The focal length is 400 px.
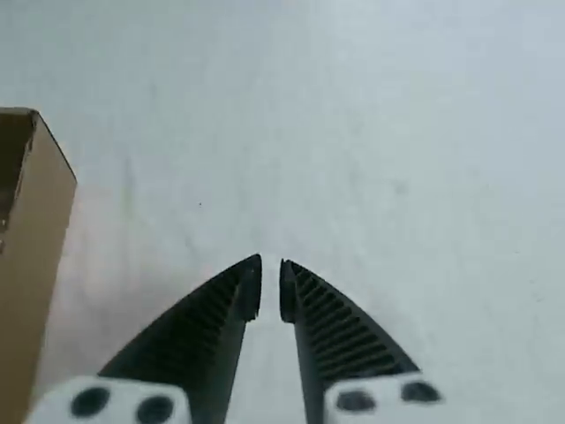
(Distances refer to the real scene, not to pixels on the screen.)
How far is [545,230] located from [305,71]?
0.580 feet

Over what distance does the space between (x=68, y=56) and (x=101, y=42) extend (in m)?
0.02

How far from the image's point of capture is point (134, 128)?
23.0 cm

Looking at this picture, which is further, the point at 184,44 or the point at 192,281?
the point at 184,44

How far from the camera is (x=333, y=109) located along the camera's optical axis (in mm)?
256

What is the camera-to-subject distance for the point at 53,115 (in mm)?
227

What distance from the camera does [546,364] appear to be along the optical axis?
187 millimetres

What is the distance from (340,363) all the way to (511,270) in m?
0.16

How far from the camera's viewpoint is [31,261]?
0.16m

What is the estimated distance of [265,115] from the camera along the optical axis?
0.25 meters

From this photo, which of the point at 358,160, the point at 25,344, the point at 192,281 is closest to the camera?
the point at 25,344

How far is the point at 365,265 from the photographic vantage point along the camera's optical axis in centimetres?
20.3

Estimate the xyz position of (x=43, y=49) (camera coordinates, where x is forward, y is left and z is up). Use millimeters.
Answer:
(253, 158, 103)

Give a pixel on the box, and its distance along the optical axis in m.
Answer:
(32, 256), 0.162 m

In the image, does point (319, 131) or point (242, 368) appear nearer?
point (242, 368)

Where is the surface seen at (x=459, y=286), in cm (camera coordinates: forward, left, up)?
(20.2, -8.5, -3.8)

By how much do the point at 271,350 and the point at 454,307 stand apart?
0.09 m

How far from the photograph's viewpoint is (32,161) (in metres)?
0.16
